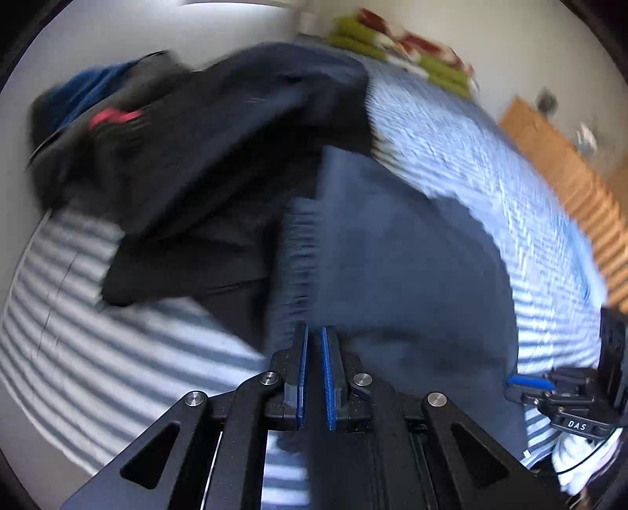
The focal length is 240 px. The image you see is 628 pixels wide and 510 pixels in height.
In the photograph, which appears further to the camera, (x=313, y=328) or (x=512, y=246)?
(x=512, y=246)

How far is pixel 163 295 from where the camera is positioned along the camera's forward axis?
16.6cm

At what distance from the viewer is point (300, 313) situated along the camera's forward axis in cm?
13.5

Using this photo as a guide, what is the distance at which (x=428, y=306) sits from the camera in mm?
167

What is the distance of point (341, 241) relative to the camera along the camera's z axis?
0.15m

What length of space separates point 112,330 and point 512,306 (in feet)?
1.42

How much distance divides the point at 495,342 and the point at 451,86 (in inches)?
62.63

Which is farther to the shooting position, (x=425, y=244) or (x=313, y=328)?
(x=425, y=244)

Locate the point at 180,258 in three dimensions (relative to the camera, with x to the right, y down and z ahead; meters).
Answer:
(-0.104, -0.007, 0.170)

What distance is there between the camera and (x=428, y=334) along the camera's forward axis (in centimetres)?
16.5

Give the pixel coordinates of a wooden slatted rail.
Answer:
[569,188]

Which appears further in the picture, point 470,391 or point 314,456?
point 470,391

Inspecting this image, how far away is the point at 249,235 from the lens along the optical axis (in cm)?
17.0

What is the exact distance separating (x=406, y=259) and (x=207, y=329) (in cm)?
16.6

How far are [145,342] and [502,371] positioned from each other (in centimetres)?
34.1

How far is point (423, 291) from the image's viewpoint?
16.7 centimetres

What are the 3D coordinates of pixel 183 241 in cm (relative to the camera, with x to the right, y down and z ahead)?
(-10.4, -2.1, 17.3)

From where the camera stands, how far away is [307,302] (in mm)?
137
